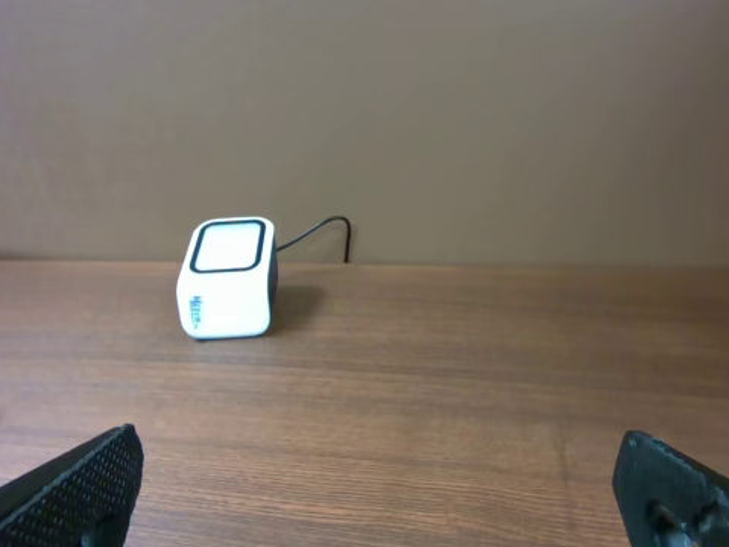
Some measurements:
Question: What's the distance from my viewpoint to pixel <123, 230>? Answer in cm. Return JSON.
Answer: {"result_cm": 68.6}

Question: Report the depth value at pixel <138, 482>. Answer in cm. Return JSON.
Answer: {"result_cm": 9.8}

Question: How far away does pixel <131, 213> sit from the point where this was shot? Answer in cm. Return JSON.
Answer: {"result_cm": 67.2}

